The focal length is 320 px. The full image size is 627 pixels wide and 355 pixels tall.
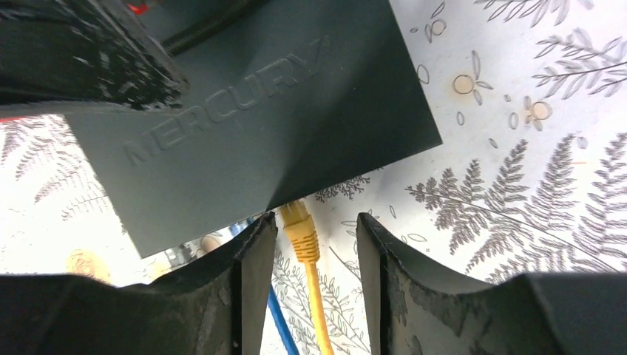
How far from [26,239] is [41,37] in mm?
221

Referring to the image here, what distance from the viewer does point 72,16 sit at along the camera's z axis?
6.6 centimetres

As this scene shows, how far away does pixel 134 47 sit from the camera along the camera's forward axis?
7.6cm

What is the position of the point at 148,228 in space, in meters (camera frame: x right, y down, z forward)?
(-0.085, 0.024, 0.161)

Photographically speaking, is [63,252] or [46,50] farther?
[63,252]

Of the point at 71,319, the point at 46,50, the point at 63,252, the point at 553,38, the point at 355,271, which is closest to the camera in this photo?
the point at 71,319

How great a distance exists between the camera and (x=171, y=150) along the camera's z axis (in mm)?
147

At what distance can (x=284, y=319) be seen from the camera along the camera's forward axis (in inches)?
6.99

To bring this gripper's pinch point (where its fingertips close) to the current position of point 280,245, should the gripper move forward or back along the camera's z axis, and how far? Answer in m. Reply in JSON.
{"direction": "forward", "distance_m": 0.028}

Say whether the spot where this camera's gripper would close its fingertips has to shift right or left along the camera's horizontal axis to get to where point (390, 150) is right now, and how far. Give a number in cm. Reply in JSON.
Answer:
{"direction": "right", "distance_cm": 3.0}

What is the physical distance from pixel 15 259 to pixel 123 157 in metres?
0.16

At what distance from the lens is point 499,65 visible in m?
0.13

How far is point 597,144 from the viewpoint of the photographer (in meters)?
0.13

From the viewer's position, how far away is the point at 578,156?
0.14 metres

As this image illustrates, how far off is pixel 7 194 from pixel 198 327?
0.24m

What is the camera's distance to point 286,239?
176 millimetres

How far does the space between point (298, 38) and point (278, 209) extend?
0.08 meters

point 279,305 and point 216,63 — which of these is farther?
point 279,305

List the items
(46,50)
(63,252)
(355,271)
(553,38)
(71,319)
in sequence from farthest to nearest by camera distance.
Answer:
(63,252)
(355,271)
(553,38)
(46,50)
(71,319)

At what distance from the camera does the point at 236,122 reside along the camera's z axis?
0.449 ft

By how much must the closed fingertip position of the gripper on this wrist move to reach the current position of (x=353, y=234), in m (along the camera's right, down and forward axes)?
(0.020, 0.009, 0.018)

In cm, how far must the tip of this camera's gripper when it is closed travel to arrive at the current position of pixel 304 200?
2.1

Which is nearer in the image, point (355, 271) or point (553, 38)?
point (553, 38)

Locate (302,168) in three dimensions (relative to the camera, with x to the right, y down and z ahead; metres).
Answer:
(-0.006, -0.005, 0.136)

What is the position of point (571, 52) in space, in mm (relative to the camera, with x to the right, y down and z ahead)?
(103, -52, 127)

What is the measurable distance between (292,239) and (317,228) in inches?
0.77

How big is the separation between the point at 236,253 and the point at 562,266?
0.15m
